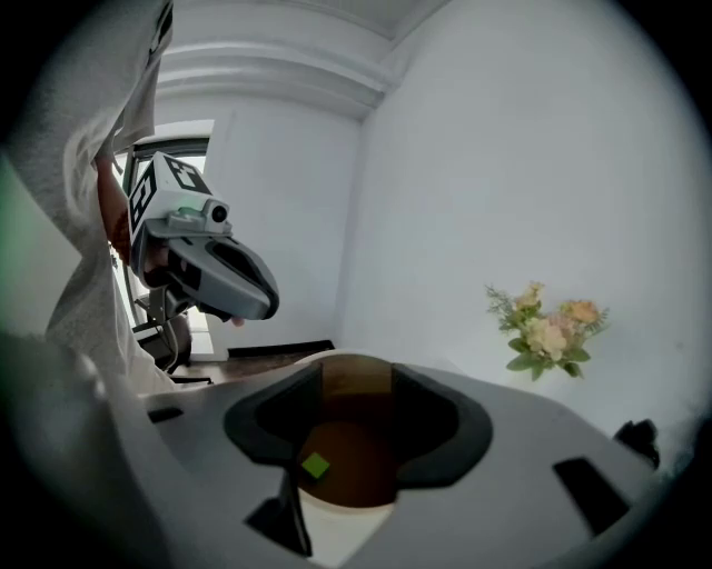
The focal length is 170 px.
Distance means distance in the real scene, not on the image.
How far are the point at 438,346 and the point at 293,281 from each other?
1091 mm

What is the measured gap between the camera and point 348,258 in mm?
1197

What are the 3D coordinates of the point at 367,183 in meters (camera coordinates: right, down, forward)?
(0.074, -0.616, 0.953)

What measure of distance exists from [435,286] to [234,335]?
149.6 cm

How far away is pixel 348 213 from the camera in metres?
1.222

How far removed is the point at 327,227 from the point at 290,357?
1182mm

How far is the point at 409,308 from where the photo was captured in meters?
0.651

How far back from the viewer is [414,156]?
1.940 feet

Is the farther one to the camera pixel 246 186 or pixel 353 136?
pixel 353 136

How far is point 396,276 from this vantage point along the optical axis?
72.7cm

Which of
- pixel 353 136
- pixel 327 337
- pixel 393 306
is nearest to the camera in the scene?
pixel 393 306

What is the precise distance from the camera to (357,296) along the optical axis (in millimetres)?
1068

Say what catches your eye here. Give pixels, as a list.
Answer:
- green block [315,467]

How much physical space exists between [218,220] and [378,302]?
2.549ft

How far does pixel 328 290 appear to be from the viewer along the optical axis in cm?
138.4

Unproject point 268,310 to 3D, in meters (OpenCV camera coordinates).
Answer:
(-0.070, 0.022, 0.125)

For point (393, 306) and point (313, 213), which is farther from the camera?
point (313, 213)

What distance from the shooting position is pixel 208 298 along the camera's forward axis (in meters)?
0.103
